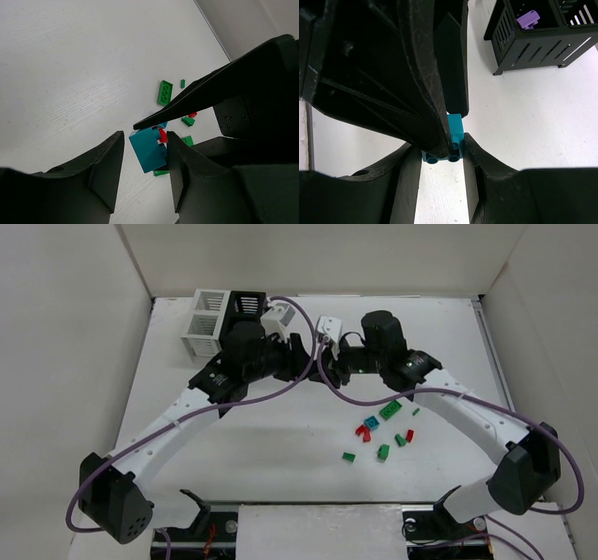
**How far past the fingertips, in the pointing direction, is the purple brick at (527, 19)?
a) 4.5 inches b) 9.4 inches c) 2.2 inches**
b) 9.4 inches

**From the jaws, how far left or right is the purple brick at (527, 19)?
a) right by 5.5 inches b) left by 5.5 inches**
a) right by 5.5 inches

